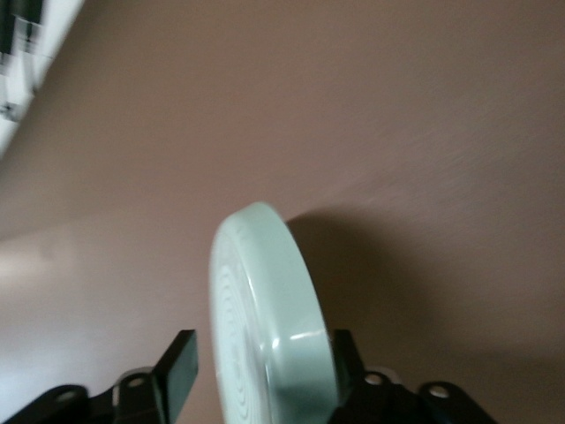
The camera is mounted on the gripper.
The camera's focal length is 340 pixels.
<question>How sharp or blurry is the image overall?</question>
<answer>Somewhat soft and blurry</answer>
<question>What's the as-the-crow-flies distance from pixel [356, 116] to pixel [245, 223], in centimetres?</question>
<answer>Just about 10.8 centimeters.</answer>
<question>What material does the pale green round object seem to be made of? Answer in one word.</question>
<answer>Plastic</answer>
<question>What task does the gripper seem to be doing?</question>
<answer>It seems to be grasping a pale green round object by its edge.</answer>
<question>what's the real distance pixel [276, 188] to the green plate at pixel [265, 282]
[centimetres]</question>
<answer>Somewhere around 12.7 centimeters.</answer>
